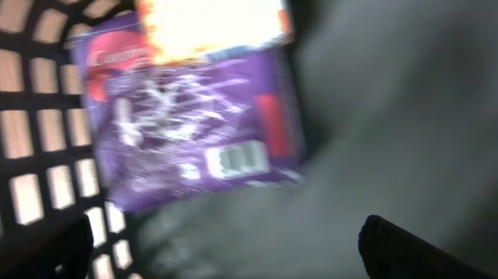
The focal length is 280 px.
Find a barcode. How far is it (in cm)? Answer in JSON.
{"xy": [238, 160], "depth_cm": 17.2}
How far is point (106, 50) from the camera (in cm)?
17.4
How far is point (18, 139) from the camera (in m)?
0.148
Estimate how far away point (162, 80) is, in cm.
17.0
